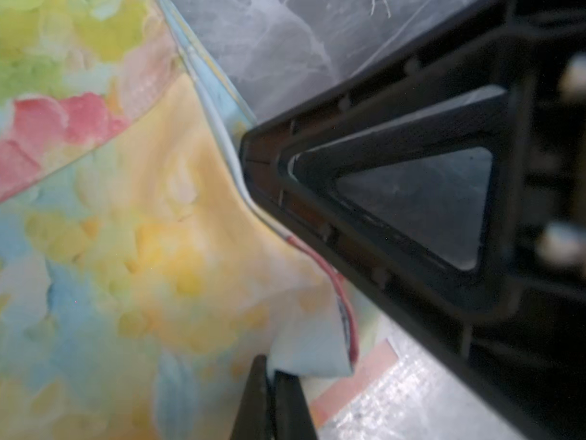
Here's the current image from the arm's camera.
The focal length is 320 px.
(1) Tell me the distance from the viewpoint to the point at column 323, row 226.
(A) 35 millimetres
(B) 57 millimetres
(C) 94 millimetres
Solution: (C) 94 millimetres
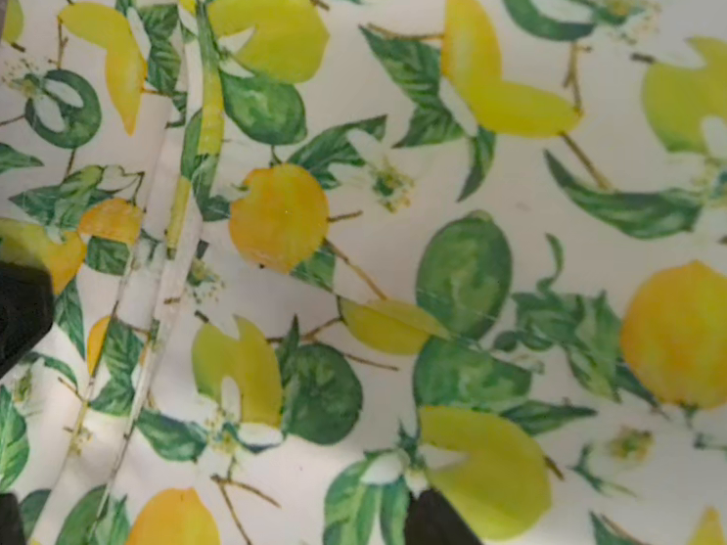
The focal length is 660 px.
(2) Tell me the distance from the viewpoint to the point at column 349, row 285.
(A) 37 millimetres
(B) 152 millimetres
(C) 60 millimetres
(D) 95 millimetres
Solution: (B) 152 millimetres
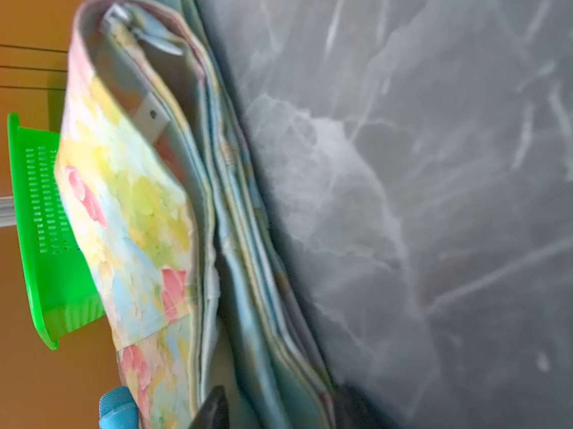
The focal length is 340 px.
(3) Tell me the distance from the viewpoint to the point at column 259, row 135.
(A) 120 millimetres
(B) 85 millimetres
Solution: (A) 120 millimetres
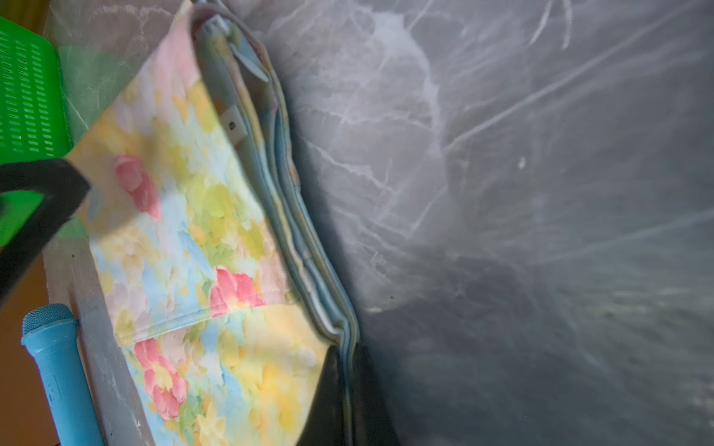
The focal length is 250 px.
(4) Tell me the distance from the viewpoint to the point at column 529, row 31.
(A) 66 millimetres
(B) 30 millimetres
(C) 45 millimetres
Solution: (A) 66 millimetres
